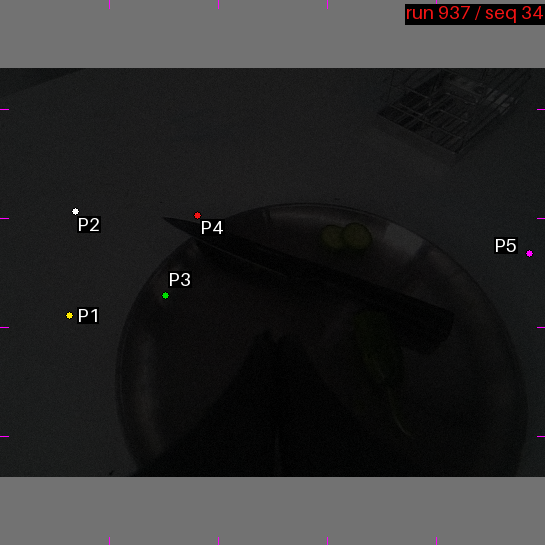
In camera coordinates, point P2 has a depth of 0.394 m.
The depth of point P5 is 0.356 m.
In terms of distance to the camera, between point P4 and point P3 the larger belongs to point P4.
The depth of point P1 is 0.320 m.
